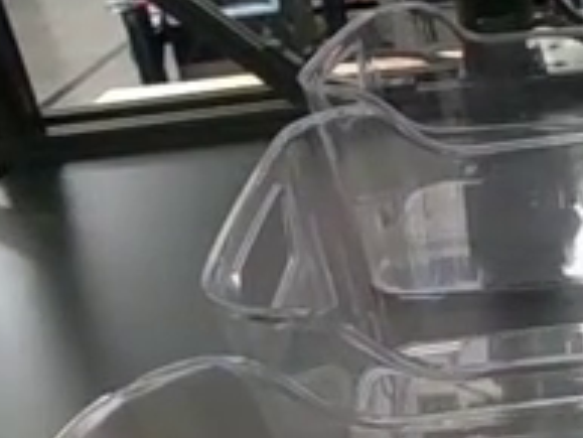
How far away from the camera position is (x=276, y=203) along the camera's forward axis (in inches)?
14.40

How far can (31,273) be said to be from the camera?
60.6 centimetres

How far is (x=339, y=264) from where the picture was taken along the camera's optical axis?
0.408 meters

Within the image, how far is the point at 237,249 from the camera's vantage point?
0.329m

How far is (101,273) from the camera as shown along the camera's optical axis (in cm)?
58.5

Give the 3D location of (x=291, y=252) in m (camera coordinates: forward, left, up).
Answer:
(0.365, -0.001, -0.012)

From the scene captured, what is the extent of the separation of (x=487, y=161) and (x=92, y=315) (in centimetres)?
22.2

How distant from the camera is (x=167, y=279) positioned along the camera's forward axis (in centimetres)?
56.2

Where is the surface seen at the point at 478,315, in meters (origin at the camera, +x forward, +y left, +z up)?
(0.438, -0.084, -0.043)

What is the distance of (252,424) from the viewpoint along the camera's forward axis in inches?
11.00

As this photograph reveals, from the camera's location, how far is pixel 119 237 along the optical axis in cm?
63.7

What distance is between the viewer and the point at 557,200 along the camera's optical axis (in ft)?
1.439

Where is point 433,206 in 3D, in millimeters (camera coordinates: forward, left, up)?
(439, -63, 6)
